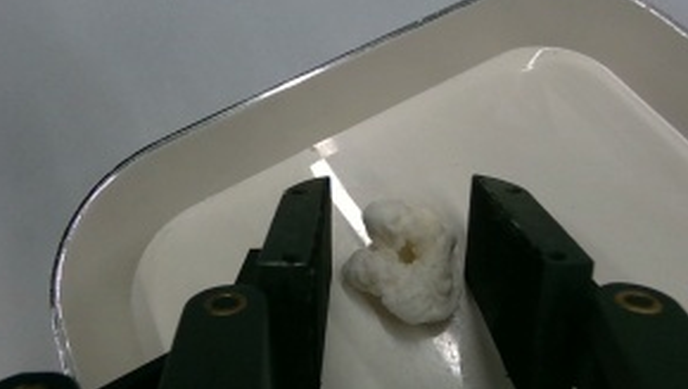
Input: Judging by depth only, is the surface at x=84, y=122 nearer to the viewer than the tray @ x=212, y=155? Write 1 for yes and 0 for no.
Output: 0
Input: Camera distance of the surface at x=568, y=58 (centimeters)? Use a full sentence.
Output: The distance between the lens and the surface at x=568, y=58 is 13.8 cm.
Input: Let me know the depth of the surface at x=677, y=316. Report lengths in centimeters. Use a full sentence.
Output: Measured from the camera, the surface at x=677, y=316 is 6.2 cm away.
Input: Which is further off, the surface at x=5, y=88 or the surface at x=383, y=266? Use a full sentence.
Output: In this photo, of the surface at x=5, y=88 and the surface at x=383, y=266, the more distant one is the surface at x=5, y=88.
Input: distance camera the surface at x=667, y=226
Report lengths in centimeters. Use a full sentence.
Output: The surface at x=667, y=226 appears at a camera distance of 11.3 cm.
